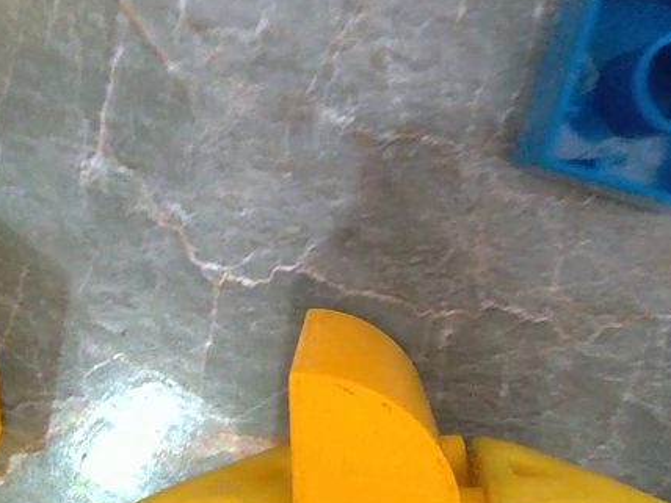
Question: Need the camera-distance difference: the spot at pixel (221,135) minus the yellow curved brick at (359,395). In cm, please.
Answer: 3.0 cm

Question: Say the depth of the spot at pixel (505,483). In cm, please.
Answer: 7.4 cm

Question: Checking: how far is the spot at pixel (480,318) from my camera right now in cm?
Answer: 10.1 cm

